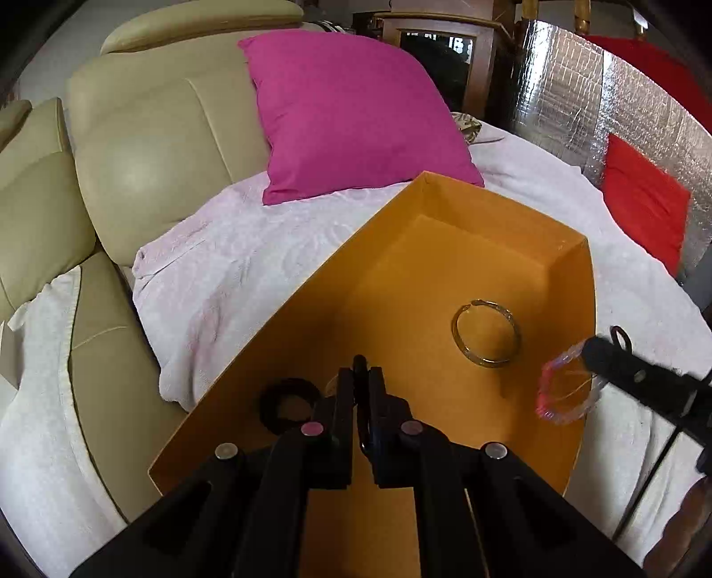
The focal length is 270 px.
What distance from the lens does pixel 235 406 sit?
15.0cm

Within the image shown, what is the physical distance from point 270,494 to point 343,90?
428mm

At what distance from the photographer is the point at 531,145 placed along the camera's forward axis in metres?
0.498

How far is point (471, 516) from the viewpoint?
0.143ft

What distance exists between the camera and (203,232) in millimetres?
311

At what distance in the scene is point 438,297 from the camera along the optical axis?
9.08 inches

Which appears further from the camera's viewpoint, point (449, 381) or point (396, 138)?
point (396, 138)

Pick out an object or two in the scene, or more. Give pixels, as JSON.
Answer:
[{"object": "dark ring", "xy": [361, 363]}]

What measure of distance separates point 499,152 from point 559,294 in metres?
0.434

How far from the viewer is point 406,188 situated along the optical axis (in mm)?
241

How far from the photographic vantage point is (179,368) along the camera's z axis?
0.673 feet

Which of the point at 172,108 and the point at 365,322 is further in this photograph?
the point at 172,108

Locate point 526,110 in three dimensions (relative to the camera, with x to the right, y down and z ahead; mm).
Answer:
(628, -718, 664)

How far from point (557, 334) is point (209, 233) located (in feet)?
1.330

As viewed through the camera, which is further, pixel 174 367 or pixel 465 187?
pixel 465 187

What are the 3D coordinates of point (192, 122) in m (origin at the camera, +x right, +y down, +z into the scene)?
(-0.250, -0.281, 0.291)

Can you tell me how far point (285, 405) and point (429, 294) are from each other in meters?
0.148

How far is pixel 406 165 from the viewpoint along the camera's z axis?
0.364m
